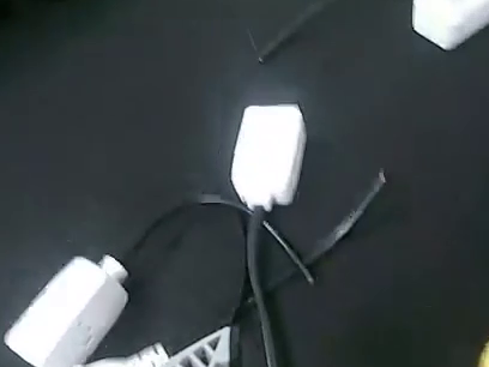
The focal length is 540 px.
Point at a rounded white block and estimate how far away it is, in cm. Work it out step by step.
Location: (70, 316)
Endpoints: (43, 288), (103, 336)
Span in pixels = sqrt((103 - 43)^2 + (336 - 288)^2) = 77 px
Physical span ≈ 3.2 cm
Distance = focal length * physical span / span in pixels = 540 * 3.2 / 77 = 22.4 cm
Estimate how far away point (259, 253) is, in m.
0.239
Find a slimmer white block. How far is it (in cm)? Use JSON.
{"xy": [269, 152], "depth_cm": 24.7}
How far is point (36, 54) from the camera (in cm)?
31.7
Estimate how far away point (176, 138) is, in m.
0.273
